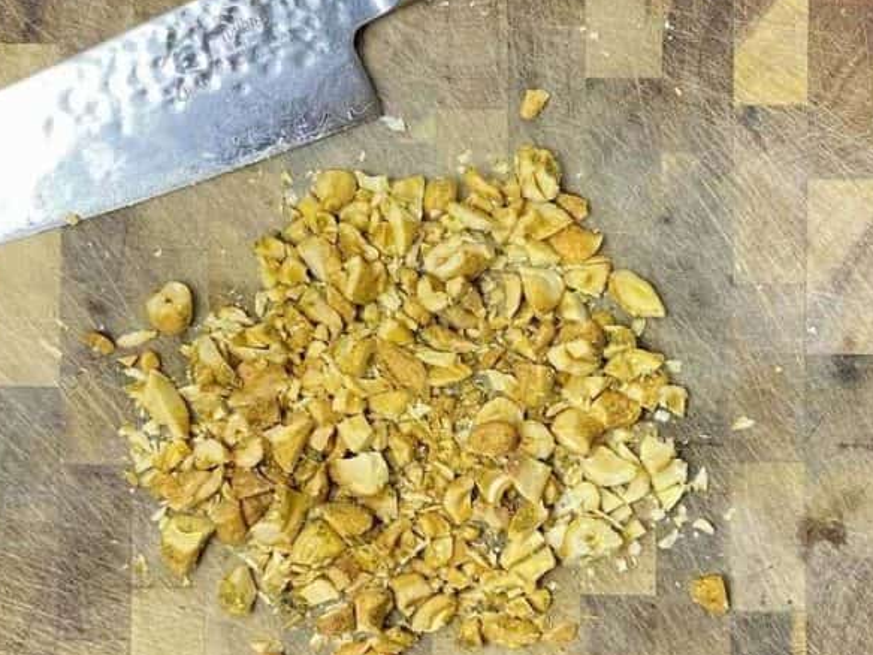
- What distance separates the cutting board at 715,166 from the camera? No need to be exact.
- ~21 inches
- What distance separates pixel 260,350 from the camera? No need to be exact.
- ~21 inches
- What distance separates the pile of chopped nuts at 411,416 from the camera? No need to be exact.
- ~21 inches
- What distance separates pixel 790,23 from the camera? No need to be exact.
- ~21 inches
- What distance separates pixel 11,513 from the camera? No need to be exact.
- ~21 inches
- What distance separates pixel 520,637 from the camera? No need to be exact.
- ~21 inches
